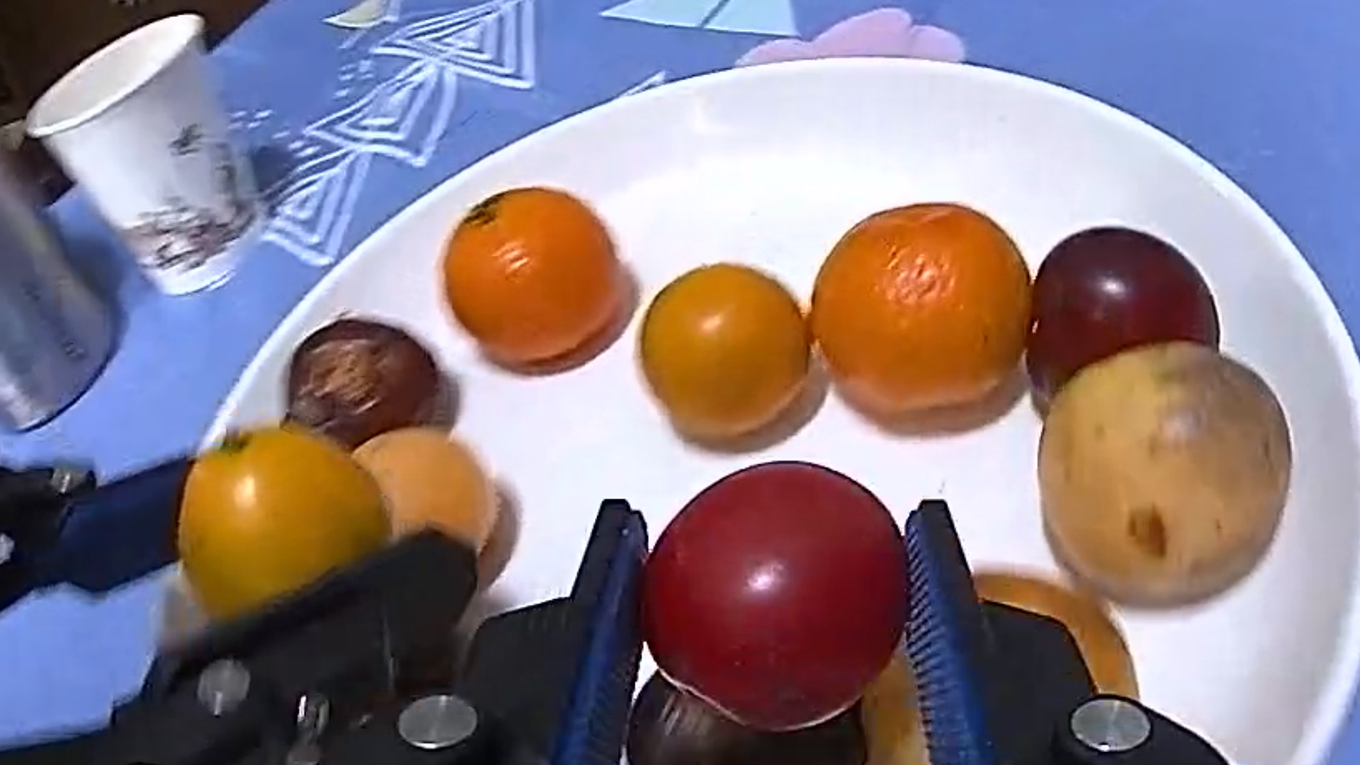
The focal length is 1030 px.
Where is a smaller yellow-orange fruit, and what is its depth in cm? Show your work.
Pixel: (724, 350)
Endpoints: (684, 273), (769, 429)
Apparent span = sqrt((769 - 684)**2 + (429 - 273)**2) = 178 px
True span ~ 3.8 cm
Distance from the camera = focal length * true span / apparent span = 1030 * 3.8 / 178 = 22.0 cm
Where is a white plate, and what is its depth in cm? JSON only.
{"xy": [1322, 471], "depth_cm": 16.3}
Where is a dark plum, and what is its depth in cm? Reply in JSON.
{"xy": [1123, 305], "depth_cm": 18.9}
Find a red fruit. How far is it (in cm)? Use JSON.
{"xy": [773, 616], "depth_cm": 10.6}
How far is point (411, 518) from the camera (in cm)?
19.5
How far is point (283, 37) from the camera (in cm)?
48.2
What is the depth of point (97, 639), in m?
0.23
